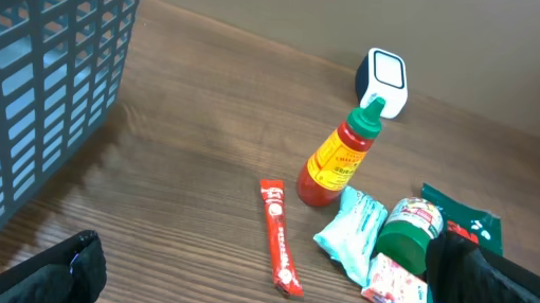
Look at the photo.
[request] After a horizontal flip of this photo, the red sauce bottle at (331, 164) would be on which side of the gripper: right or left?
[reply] left
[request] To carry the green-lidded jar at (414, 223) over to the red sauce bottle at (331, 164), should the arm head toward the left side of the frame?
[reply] yes
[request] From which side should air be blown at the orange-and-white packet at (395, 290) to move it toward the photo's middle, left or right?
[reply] right
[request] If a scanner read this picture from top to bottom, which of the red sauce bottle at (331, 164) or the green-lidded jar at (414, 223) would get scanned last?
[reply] the green-lidded jar
